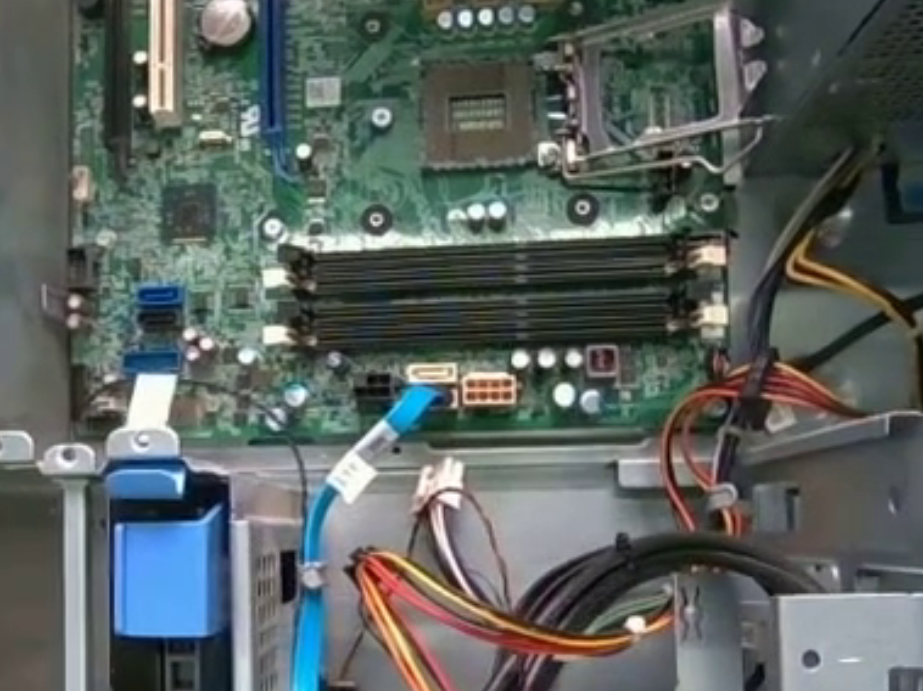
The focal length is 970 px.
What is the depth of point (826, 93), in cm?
28.6
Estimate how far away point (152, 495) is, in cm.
21.9
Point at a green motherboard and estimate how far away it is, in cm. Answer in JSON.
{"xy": [359, 83], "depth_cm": 36.6}
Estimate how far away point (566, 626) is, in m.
0.309
